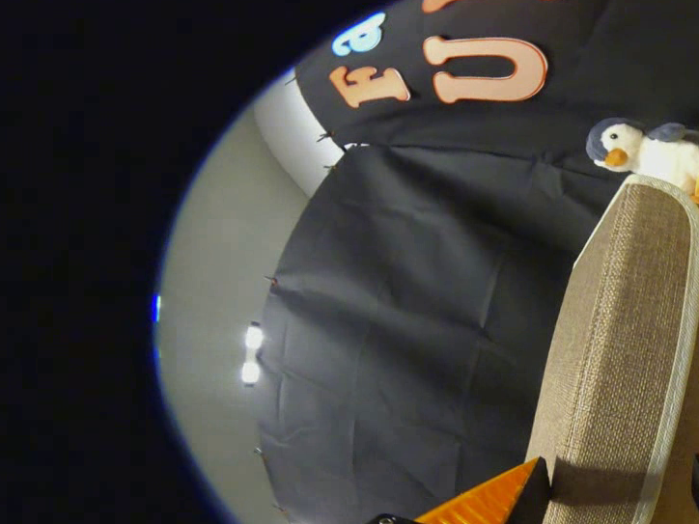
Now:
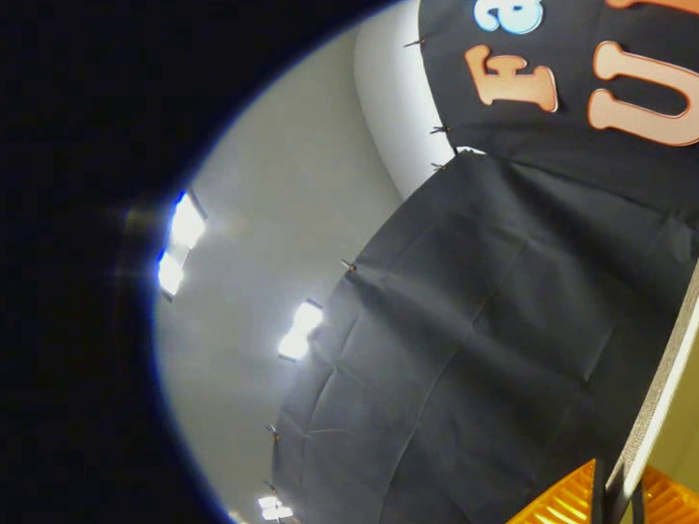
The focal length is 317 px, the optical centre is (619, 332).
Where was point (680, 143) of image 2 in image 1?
[522, 97]
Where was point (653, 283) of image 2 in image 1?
[529, 221]
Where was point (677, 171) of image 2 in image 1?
[534, 119]
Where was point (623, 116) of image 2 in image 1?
[466, 88]
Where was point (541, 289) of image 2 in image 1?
[428, 255]
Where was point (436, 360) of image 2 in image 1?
[357, 341]
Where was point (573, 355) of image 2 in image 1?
[465, 309]
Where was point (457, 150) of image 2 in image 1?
[345, 147]
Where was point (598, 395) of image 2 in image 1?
[495, 341]
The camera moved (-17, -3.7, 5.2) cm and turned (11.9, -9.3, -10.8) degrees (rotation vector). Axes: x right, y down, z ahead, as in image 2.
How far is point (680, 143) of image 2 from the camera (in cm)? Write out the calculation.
In image 1: (522, 97)
Lens distortion: too large to triangulate
Depth by eye ~ 62.0 cm
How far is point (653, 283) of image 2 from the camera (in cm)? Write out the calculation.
In image 1: (529, 221)
Lens distortion: too large to triangulate
Depth by eye ~ 92.7 cm
